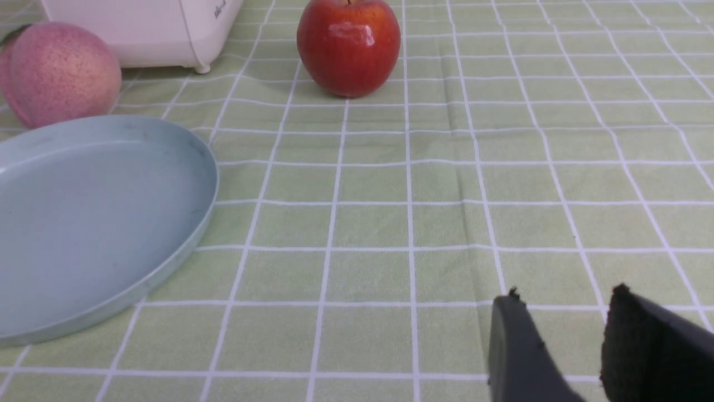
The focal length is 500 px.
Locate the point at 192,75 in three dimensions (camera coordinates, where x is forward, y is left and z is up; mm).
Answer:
(456, 158, 121)

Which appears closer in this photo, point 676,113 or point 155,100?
point 676,113

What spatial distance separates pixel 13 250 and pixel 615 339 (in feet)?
1.06

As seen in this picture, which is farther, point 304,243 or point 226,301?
point 304,243

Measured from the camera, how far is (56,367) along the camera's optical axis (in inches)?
9.54

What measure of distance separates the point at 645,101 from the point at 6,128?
0.50m

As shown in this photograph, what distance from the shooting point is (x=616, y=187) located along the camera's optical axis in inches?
12.75

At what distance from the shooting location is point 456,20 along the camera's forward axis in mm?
523

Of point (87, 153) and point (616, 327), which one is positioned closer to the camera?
point (616, 327)

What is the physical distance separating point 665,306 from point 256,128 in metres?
0.29

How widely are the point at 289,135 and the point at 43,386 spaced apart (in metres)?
0.22

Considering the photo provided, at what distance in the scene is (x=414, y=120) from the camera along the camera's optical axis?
0.39 meters

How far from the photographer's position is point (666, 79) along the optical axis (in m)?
0.42

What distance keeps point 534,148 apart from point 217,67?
28.8cm

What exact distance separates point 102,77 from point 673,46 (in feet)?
1.59

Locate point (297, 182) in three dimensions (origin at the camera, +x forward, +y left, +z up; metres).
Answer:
(0.340, 0.047, 0.019)

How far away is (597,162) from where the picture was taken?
0.34 m

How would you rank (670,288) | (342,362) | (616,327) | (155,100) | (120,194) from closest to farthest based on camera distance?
(616,327) → (342,362) → (670,288) → (120,194) → (155,100)

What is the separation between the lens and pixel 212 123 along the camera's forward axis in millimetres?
390

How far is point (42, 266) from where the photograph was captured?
0.946 ft

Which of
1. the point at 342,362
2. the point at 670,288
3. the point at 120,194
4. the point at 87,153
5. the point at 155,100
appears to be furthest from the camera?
the point at 155,100

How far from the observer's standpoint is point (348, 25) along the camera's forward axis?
1.214 feet

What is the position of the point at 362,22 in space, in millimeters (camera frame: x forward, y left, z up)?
(371, 4, 137)
